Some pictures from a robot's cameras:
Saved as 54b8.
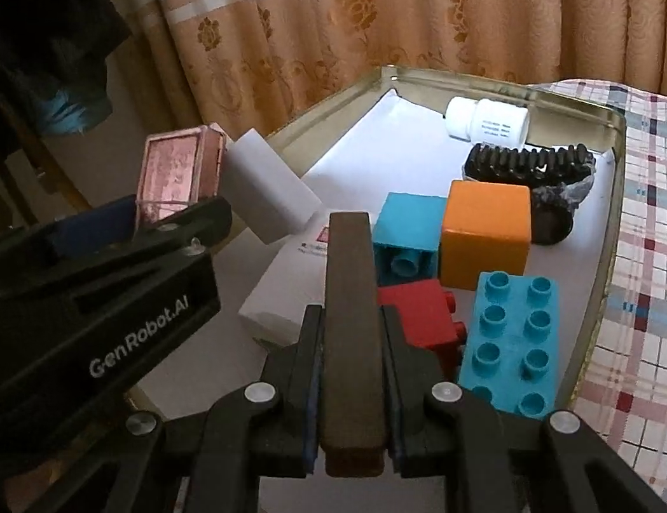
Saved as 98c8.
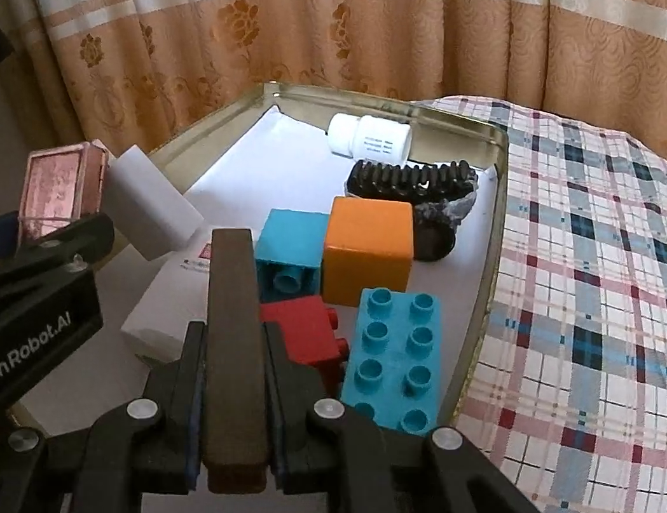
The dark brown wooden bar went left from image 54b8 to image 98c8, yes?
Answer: yes
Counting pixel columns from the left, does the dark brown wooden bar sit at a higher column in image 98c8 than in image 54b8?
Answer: no
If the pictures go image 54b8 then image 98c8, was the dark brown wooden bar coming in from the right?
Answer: yes
